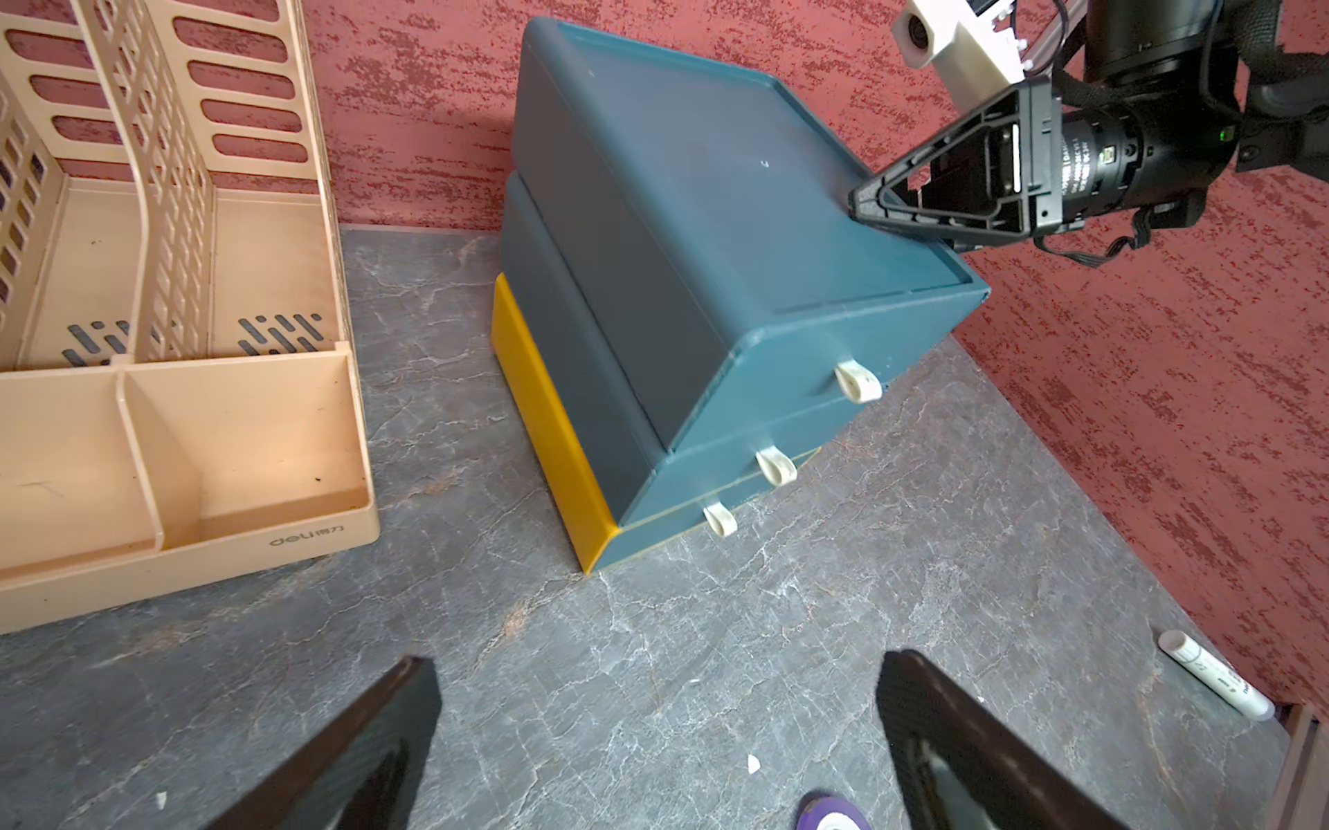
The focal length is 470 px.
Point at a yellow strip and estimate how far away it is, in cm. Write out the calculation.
Location: (561, 454)
Edges: (494, 300), (602, 552)
Span in the image = √((602 - 494)² + (552 - 300)²) = 274 px
True span ≈ 19.1 cm
Distance = focal length · true span / span in the image = 470 · 19.1 / 274 = 32.8 cm
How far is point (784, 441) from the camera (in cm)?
27.7
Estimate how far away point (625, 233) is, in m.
0.20
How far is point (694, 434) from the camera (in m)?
0.20
